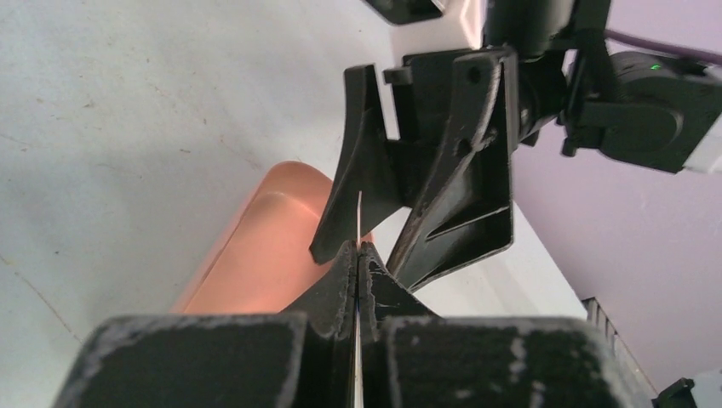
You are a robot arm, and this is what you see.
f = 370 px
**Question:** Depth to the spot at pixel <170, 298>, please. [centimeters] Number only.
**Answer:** 21.5

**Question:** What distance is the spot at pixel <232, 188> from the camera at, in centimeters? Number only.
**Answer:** 28.0

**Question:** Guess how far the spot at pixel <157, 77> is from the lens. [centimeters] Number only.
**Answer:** 28.2

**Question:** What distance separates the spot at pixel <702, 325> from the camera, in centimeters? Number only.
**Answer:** 63.9

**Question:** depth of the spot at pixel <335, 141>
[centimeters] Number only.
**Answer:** 39.6

